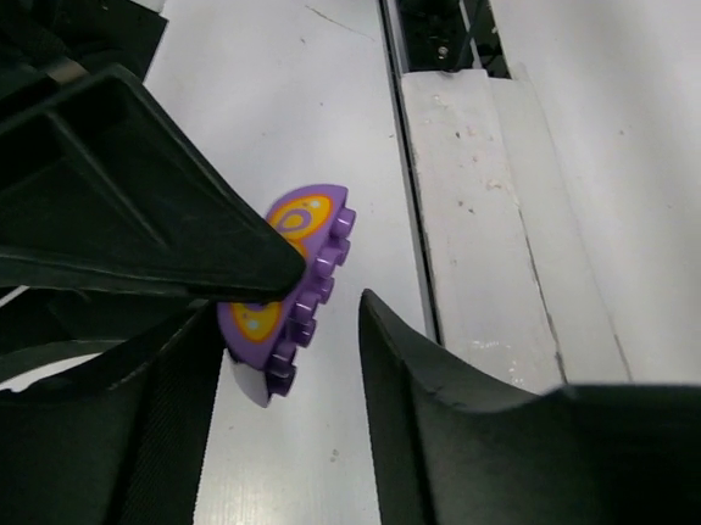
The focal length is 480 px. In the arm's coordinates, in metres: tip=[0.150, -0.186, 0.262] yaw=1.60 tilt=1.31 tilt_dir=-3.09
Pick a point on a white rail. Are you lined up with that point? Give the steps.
White rail: pixel (476, 213)
Spot straight below the gripper: (290, 297)
Error right in the image: about 0.139 m
Error up in the image: about 0.161 m
Image right, in the arm's axes = (cos(yaw), sin(yaw)) = (cos(1.60), sin(1.60)) = (-0.029, 1.000)
Image up, in the arm's axes = (-sin(yaw), cos(yaw)) = (-1.000, -0.029)
Move = error right * image right + error up * image up = 0.139 * (-0.029, 1.000) + 0.161 * (-1.000, -0.029) = (-0.165, 0.134) m
New position = tip + move = (0.150, -0.186) + (-0.165, 0.134) = (-0.015, -0.052) m
Length of the move = sqrt((-0.165)^2 + 0.134^2) = 0.213 m
Lined up (within 0.02 m)? 0.213 >= 0.02, so no
